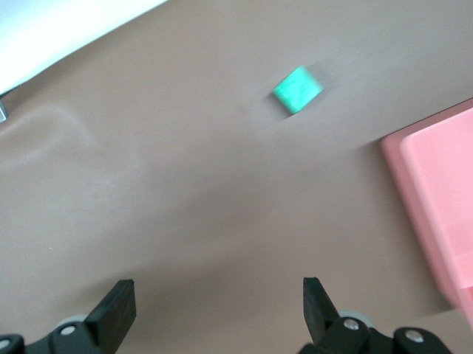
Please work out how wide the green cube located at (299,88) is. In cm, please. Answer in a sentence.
Measured across, the green cube located at (299,88) comes to 5.6 cm.
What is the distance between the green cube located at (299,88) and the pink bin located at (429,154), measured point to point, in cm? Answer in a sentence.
The distance separating the green cube located at (299,88) and the pink bin located at (429,154) is roughly 24.1 cm.
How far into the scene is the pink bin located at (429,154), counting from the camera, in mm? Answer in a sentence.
The range from the camera to the pink bin located at (429,154) is 456 mm.
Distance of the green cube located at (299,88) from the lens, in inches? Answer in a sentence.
Seen from the camera, the green cube located at (299,88) lies at a depth of 16.4 in.
